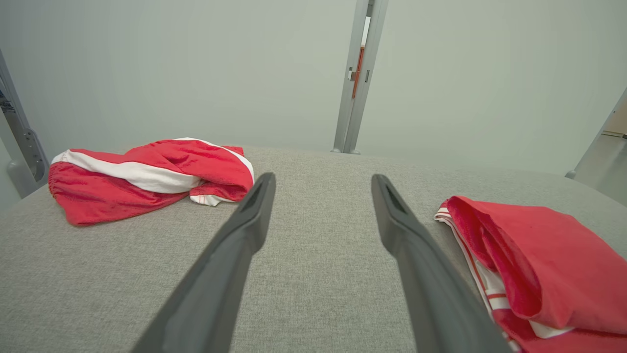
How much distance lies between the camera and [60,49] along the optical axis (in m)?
0.617

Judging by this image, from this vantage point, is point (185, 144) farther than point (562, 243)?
Yes

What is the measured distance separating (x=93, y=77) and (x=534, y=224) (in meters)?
1.016

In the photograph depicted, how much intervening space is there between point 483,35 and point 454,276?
2.806ft

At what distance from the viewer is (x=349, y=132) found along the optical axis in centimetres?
78.8

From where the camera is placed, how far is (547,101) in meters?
0.776

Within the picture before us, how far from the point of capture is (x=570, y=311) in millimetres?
180

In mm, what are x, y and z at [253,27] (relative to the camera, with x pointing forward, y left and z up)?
(627, 155, 375)

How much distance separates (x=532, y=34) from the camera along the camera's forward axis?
2.189ft

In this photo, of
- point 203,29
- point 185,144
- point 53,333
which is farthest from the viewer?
point 203,29

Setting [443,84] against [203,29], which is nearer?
[203,29]

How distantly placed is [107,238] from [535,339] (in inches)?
15.93

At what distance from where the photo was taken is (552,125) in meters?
0.821

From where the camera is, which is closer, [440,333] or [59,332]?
[440,333]

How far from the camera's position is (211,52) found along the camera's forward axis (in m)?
0.650

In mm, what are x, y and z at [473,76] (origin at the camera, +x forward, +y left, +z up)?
(719, -493, 282)

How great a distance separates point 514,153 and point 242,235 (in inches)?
43.58

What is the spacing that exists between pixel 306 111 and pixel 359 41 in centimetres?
24.4

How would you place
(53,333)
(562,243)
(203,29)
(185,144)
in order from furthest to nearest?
(203,29)
(185,144)
(562,243)
(53,333)

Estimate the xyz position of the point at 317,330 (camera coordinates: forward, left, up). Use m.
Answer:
(0.188, -0.004, -0.128)

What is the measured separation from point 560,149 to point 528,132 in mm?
188

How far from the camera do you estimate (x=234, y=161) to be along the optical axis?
12.29 inches

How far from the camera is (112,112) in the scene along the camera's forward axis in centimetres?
71.2
